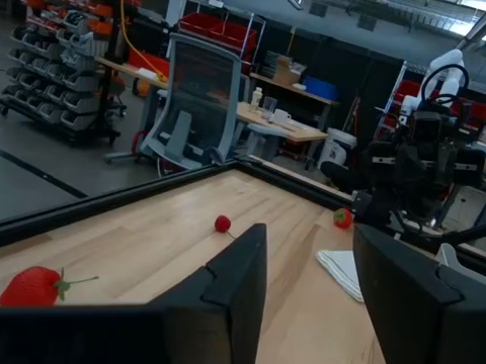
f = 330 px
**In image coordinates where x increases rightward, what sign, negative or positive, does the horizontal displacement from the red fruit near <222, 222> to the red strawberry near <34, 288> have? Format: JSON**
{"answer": "negative"}

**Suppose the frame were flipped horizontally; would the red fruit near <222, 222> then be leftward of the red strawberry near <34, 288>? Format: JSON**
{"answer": "yes"}

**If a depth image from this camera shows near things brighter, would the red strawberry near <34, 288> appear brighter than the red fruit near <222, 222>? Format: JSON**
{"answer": "yes"}

